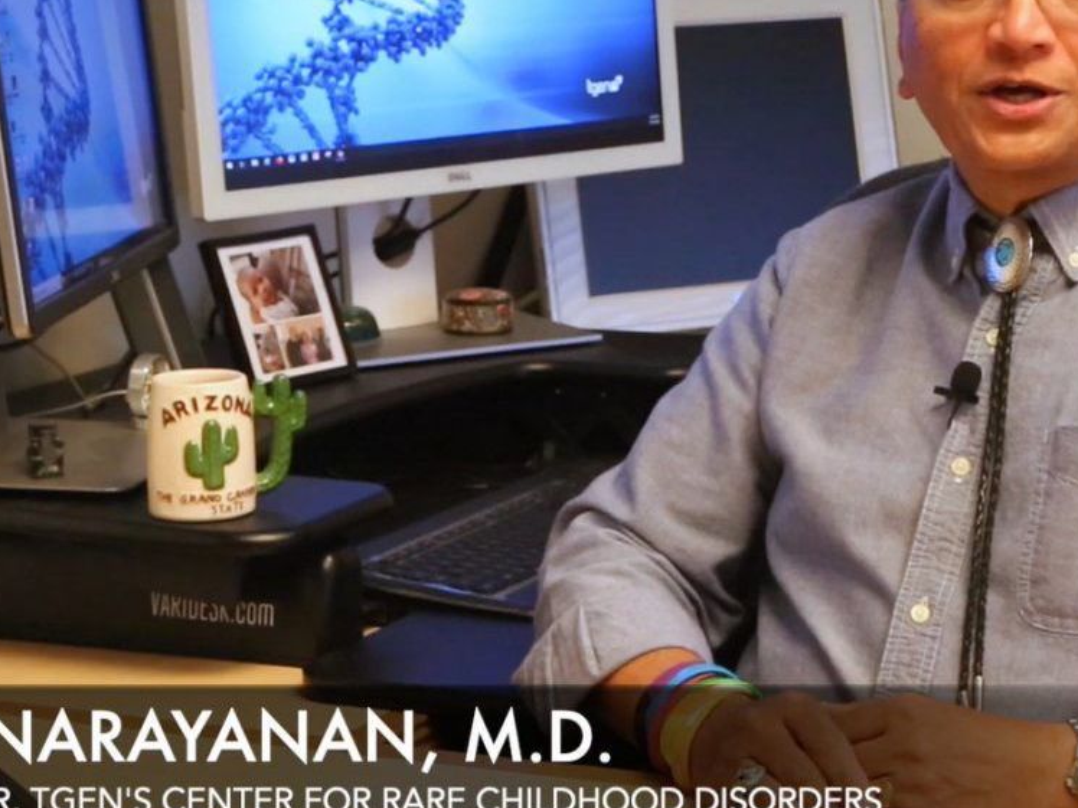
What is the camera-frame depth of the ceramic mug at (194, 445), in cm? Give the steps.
Edges: (201, 368), (201, 523)
Physical size parallel to the image plane: about 11.3 cm
Apparent size = 523 - 368 = 155 px
Focal length: about 2280 px
Distance from the camera = focal length * physical size / apparent size = 2280 * 11.3 / 155 = 166.2 cm
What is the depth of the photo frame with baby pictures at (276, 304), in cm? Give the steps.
Edges: (258, 233), (300, 384)
Physical size parallel to the image plane: about 15.3 cm
Apparent size = sqrt((300 - 258)^2 + (384 - 233)^2) = 157 px
Distance from the camera = focal length * physical size / apparent size = 2280 * 15.3 / 157 = 222.2 cm
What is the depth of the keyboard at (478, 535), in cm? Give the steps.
Edges: (360, 563), (596, 475)
Physical size parallel to the image plane: about 21.0 cm
Apparent size = sqrt((596 - 360)^2 + (563 - 475)^2) = 252 px
Distance from the camera = focal length * physical size / apparent size = 2280 * 21.0 / 252 = 190.0 cm
